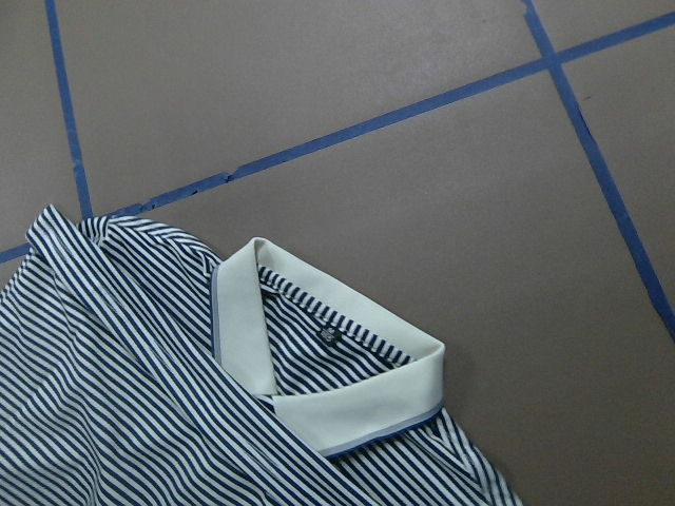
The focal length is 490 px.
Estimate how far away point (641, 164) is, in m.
0.341
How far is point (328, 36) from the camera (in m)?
0.408
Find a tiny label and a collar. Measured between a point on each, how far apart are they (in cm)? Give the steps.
Tiny label: at (329, 334), depth ≈ 34.6 cm
Collar: at (335, 421), depth ≈ 33.2 cm
Gap in the image plane ≈ 5.7 cm
Depth gap = 34.6 − 33.2 = 1.4 cm
Straight-line distance = √(gap in the image plane² + depth gap²) = √(5.7² + 1.4²) = 5.9 cm
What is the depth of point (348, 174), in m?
0.379
